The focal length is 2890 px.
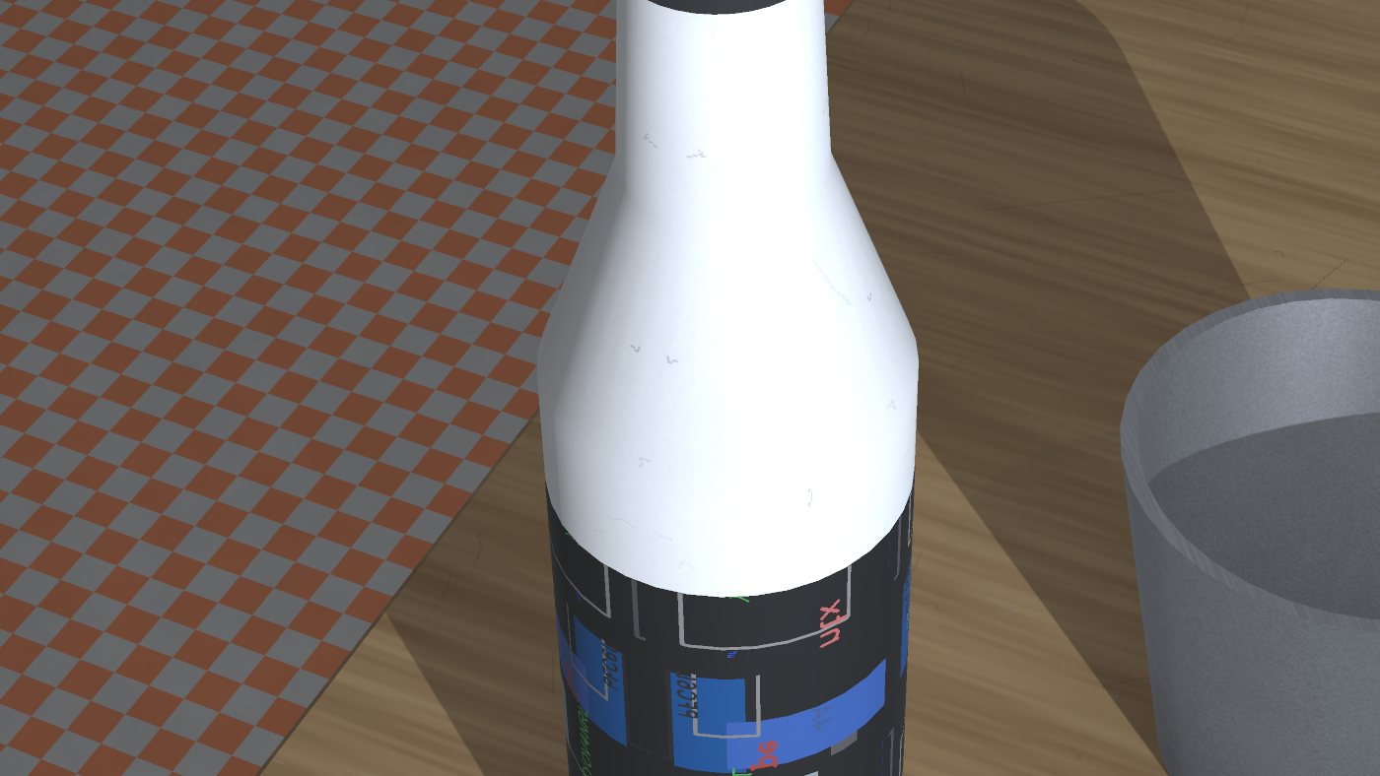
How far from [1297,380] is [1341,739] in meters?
0.078

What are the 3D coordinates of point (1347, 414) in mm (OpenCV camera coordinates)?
(128, 5, 563)

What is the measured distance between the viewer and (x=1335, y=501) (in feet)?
1.882

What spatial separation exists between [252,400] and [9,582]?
221 millimetres

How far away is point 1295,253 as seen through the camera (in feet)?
2.238

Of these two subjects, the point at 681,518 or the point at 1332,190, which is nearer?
the point at 681,518

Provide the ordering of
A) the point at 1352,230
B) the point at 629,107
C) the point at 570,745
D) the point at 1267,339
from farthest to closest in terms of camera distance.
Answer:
the point at 1352,230, the point at 1267,339, the point at 570,745, the point at 629,107

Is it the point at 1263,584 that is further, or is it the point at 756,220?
the point at 1263,584

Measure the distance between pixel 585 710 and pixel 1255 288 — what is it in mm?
253

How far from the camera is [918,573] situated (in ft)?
1.995

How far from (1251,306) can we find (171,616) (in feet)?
4.545

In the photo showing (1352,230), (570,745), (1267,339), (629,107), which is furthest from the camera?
(1352,230)

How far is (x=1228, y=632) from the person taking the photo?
505 millimetres

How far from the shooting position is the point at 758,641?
1.489 ft

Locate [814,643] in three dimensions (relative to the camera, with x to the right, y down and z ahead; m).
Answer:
(0.020, 0.041, 0.458)

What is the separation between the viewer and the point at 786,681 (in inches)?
18.18

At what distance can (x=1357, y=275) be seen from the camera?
67.6 centimetres

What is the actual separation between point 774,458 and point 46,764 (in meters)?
1.410

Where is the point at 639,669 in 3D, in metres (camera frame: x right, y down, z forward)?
(-0.008, 0.045, 0.464)

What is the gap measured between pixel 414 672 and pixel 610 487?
0.537ft

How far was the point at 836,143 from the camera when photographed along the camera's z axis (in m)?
0.718

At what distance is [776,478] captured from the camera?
1.415ft

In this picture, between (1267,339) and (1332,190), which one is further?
(1332,190)
